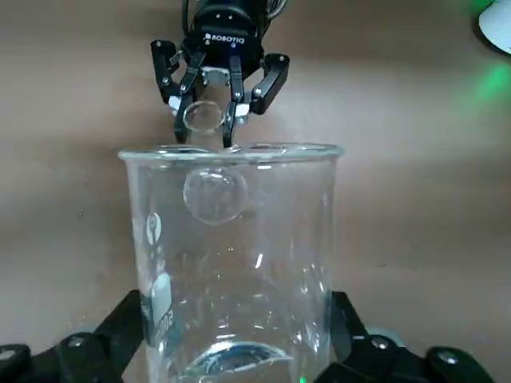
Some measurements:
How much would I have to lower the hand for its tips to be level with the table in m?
about 0.225 m
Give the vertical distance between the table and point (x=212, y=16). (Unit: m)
about 0.180 m
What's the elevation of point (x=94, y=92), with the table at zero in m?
about 0.000 m
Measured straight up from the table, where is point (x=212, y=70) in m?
about 0.151 m
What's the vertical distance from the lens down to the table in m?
about 0.388 m
